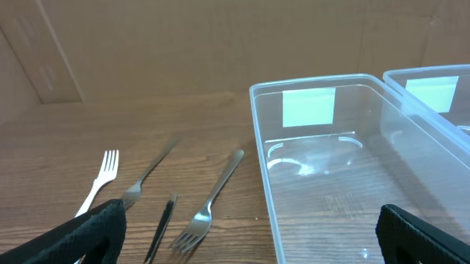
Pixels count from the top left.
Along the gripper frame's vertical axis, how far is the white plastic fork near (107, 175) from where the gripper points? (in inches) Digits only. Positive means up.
-6.6
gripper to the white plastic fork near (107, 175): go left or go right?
left
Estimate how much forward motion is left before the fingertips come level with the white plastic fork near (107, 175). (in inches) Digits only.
9.3
